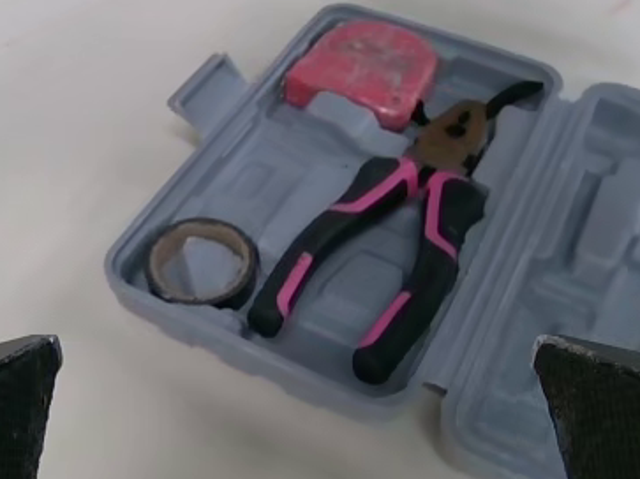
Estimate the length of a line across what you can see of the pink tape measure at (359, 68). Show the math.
Real size ≈ 6.1 cm
Edge pixels: (304, 54), (430, 87)
Apparent size = sqrt((430 - 304)^2 + (87 - 54)^2) = 130 px
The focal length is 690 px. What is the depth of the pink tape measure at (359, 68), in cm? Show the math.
Depth = focal length * real size / apparent size = 690 * 6.1 / 130 = 32.4 cm
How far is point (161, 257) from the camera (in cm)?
26.6
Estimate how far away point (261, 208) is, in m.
0.28
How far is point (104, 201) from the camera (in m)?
0.30
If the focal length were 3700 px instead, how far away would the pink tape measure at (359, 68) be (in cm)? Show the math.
Depth = focal length * real size / apparent size = 3700 * 6.1 / 130 = 173.6 cm
